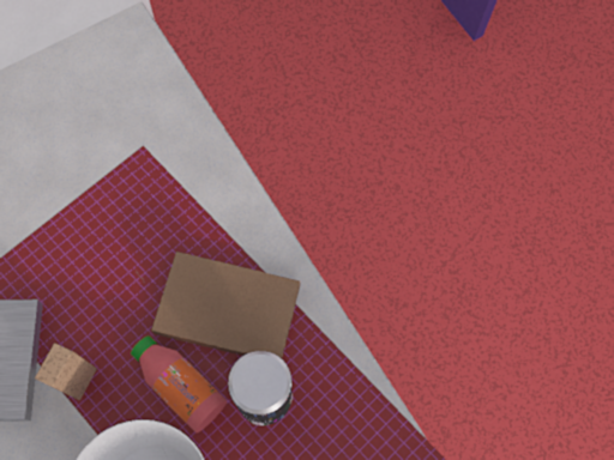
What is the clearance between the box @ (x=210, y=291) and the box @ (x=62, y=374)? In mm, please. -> 79 millimeters
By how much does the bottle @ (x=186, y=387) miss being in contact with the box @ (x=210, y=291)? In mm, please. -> 8 millimeters
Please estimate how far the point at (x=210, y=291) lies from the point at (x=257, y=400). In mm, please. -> 188 millimeters
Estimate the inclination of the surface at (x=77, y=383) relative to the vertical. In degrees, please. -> 0°
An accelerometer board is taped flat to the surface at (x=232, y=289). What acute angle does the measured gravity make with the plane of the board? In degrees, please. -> 90°
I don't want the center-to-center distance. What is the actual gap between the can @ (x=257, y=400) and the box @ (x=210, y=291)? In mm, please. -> 9 millimeters
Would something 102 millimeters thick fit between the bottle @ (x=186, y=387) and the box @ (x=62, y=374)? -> no
